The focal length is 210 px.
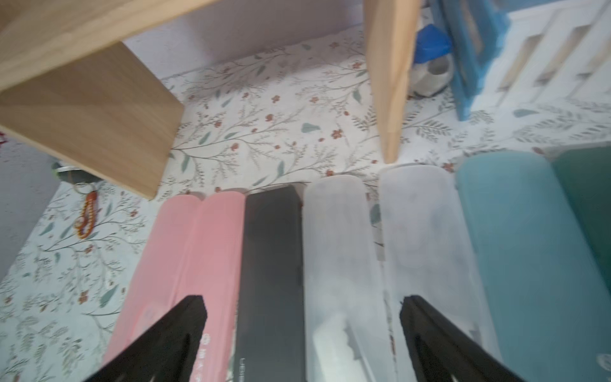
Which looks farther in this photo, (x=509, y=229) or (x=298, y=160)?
(x=298, y=160)

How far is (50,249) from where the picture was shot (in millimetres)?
387

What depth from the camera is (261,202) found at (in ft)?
0.900

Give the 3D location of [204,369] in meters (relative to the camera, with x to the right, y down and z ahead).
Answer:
(-0.101, 0.174, 0.218)

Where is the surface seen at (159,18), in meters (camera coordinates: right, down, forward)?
(-0.088, -0.096, 0.131)

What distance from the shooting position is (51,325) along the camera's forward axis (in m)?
0.314

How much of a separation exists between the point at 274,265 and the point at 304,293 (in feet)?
0.139

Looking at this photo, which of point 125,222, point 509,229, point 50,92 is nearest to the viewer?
point 509,229

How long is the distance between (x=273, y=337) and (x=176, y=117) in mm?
412

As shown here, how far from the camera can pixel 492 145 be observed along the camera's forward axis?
240 millimetres

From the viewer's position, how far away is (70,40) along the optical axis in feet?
0.474

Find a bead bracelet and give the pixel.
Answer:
(87,215)

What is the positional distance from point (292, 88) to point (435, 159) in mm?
253

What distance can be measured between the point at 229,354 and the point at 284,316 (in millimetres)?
74

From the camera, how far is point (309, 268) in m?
0.244

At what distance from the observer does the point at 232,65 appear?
470 mm

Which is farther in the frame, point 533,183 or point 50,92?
point 50,92

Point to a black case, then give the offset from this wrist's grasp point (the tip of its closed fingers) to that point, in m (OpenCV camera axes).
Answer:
(272, 265), offset (-0.034, 0.030, 0.142)

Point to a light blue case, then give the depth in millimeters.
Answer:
(516, 238), 197 millimeters

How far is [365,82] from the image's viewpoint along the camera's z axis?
1.103ft
